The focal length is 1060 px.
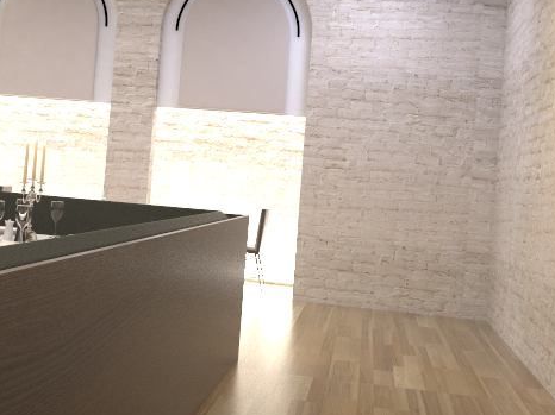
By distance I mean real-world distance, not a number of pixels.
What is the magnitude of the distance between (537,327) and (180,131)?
19.7 feet

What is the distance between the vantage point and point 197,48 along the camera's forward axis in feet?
37.2

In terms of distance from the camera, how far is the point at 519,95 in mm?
9622

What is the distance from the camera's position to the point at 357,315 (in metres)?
10.4

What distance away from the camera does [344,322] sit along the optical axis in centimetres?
981

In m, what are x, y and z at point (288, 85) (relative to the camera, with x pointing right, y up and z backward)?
(0.12, 1.31, -11.31)

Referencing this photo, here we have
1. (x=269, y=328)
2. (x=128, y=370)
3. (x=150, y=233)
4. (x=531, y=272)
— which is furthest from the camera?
(x=269, y=328)

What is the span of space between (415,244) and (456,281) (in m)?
0.55

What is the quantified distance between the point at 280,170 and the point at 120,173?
219 centimetres

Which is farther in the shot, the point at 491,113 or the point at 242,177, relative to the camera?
the point at 242,177

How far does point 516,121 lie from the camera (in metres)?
9.75

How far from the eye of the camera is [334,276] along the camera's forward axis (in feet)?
36.7

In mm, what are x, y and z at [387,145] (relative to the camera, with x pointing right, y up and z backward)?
(1127, 648, -11104)

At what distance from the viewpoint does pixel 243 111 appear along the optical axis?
1131cm

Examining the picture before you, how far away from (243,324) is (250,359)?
1724 millimetres

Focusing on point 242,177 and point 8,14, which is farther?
point 242,177

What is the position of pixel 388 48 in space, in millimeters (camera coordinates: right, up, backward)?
(1151, 1663, -11083)

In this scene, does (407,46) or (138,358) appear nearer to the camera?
(138,358)

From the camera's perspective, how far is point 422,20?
11.0 meters

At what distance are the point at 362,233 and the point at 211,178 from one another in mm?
2404

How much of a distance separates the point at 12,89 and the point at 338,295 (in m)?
4.22

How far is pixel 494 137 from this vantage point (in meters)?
11.0

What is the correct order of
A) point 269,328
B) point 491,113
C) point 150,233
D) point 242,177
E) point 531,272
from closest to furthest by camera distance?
point 150,233 < point 531,272 < point 269,328 < point 491,113 < point 242,177
